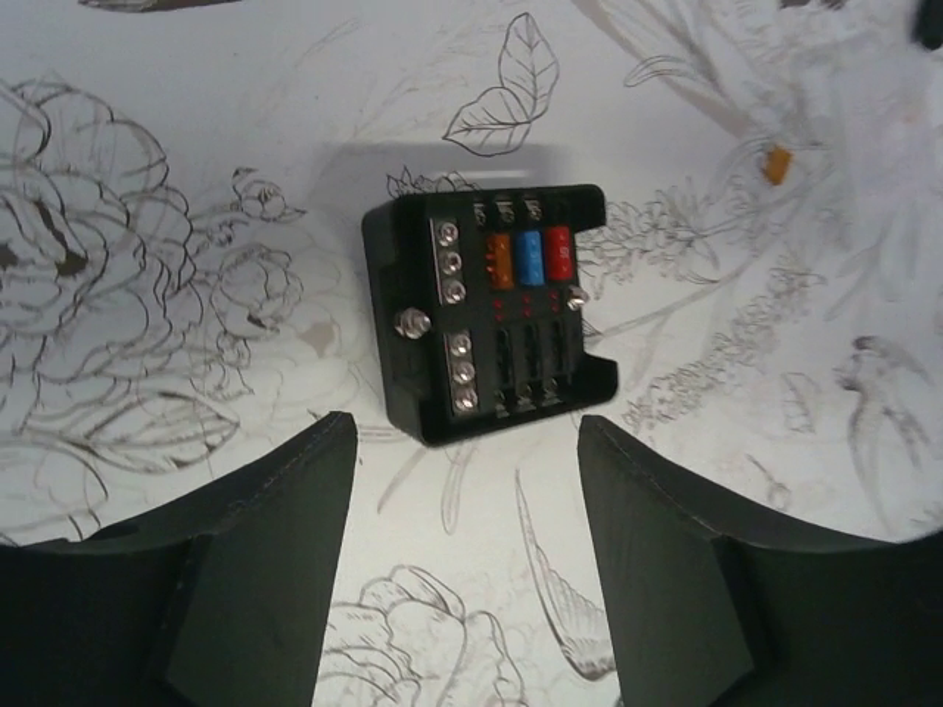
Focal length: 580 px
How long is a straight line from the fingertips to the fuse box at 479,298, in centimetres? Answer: 7.1
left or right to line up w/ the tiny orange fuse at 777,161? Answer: right
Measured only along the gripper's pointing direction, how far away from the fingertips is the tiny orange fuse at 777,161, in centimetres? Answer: 20.1
